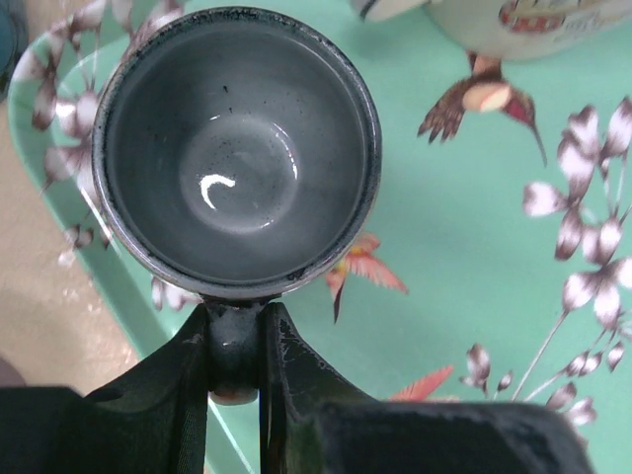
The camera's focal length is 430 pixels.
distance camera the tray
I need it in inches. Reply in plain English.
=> 8.5 inches or so.
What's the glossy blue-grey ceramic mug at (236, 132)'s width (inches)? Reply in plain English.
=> 2.8 inches or so.
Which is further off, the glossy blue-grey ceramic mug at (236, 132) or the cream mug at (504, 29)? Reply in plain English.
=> The cream mug is further.
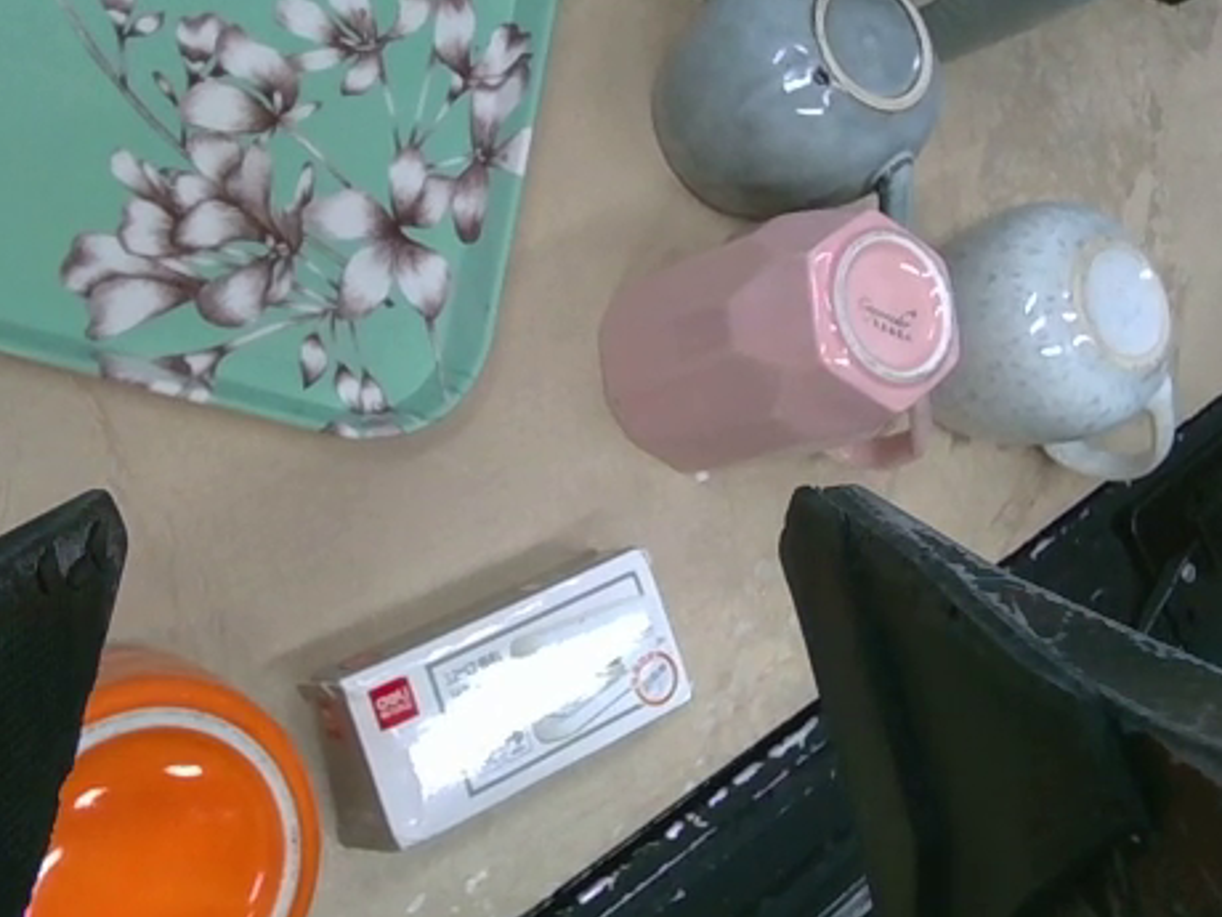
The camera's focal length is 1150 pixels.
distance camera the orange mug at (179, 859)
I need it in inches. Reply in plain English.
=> 10.1 inches or so.
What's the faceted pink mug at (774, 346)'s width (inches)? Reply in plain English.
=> 3.0 inches or so.
